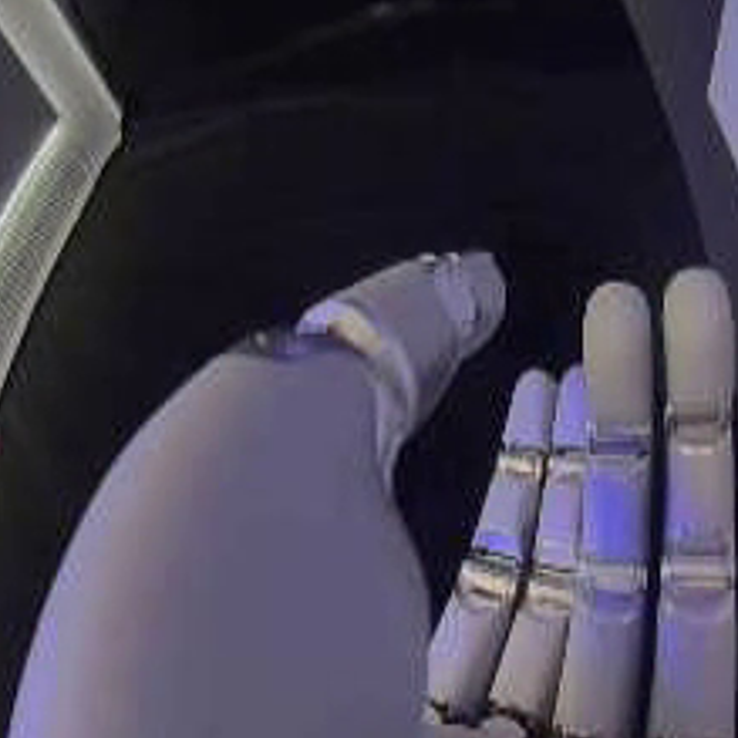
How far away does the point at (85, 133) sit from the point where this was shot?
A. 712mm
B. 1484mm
B
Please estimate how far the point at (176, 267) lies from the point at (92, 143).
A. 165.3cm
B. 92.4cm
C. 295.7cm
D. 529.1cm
B
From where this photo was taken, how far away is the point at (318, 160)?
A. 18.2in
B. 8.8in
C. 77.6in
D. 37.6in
D
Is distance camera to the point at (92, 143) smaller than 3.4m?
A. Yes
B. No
A
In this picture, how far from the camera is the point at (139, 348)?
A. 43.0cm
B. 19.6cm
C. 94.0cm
C
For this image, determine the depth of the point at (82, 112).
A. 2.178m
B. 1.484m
B
